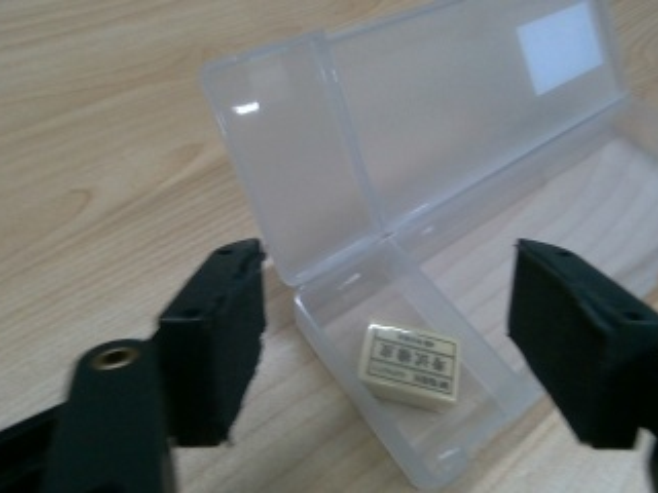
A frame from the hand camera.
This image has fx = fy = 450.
depth to the white rectangular sticker at x=558, y=48: 20.6 centimetres.
depth to the eraser at x=410, y=364: 14.7 centimetres.
depth to the spot at x=412, y=300: 16.9 centimetres.
depth to the open case at x=486, y=261: 18.4 centimetres.
